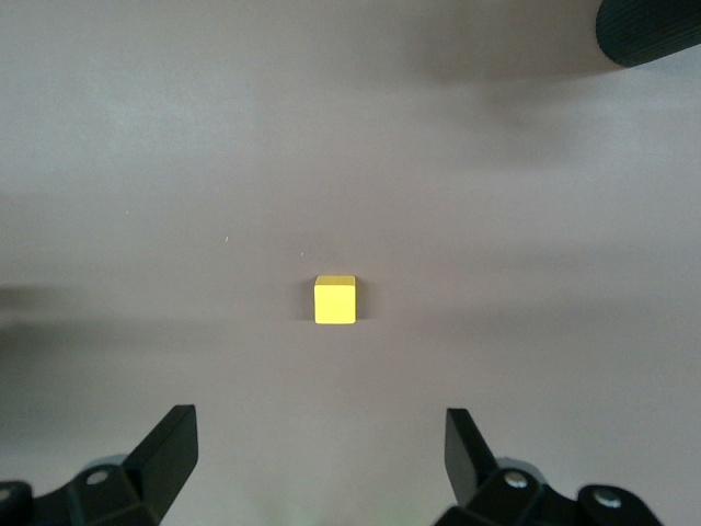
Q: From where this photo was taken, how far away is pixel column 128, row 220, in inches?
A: Maybe 21.4 inches.
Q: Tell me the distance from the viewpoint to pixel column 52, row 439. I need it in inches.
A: Somewhere near 24.3 inches.
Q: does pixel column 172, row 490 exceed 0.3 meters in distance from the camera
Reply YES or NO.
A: NO
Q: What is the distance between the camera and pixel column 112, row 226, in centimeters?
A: It's 54.5 centimeters away.
